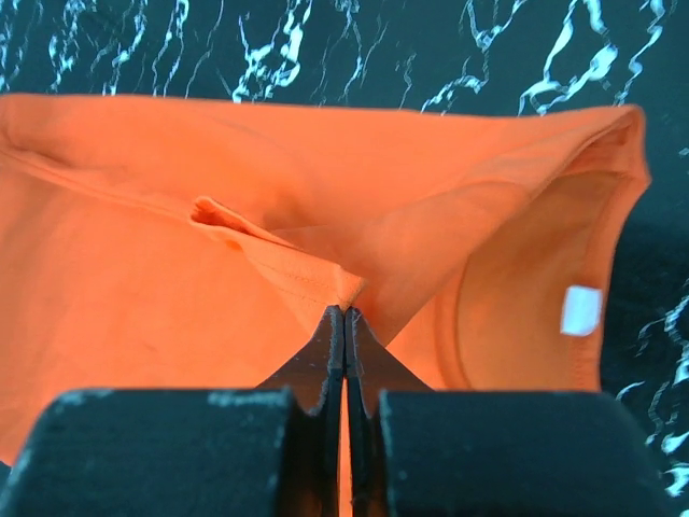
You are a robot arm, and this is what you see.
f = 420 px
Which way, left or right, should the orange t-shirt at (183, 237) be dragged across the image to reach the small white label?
right
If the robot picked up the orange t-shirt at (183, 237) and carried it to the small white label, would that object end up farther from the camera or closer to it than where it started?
closer
